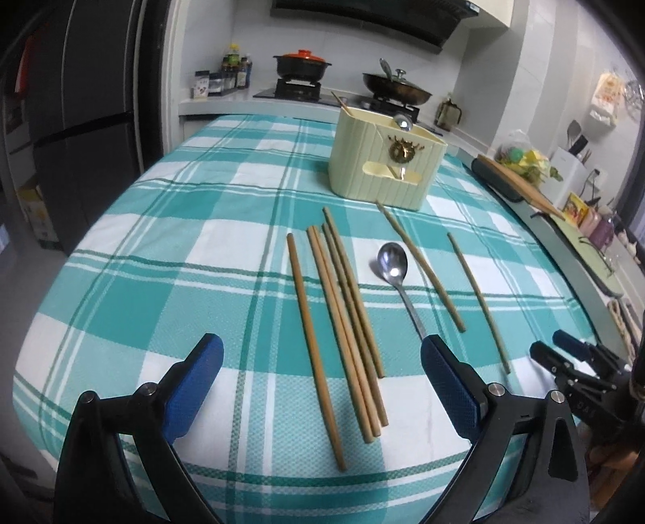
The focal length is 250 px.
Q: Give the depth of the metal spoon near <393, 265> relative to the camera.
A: 246 mm
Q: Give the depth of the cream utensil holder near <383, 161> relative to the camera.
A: 317 mm
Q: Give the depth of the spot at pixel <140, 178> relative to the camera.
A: 322 mm
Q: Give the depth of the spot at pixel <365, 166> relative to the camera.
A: 328 mm
